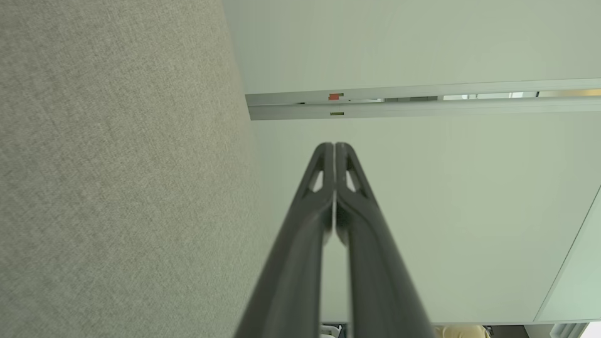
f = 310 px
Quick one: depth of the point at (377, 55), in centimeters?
67.2 cm

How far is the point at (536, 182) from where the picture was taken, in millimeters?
825 mm

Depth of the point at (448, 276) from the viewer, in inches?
43.0 in

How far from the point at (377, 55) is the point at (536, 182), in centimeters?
60.1 cm

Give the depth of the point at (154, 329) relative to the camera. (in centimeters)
24.0 cm

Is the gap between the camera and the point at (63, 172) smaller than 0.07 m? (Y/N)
N

